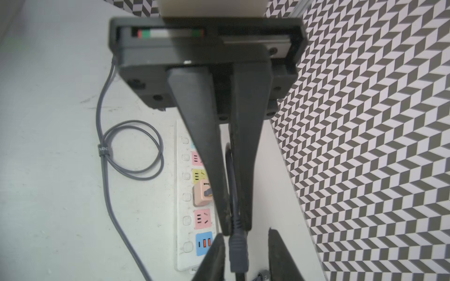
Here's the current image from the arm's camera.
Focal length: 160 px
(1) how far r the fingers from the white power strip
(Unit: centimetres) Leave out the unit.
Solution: 27.9
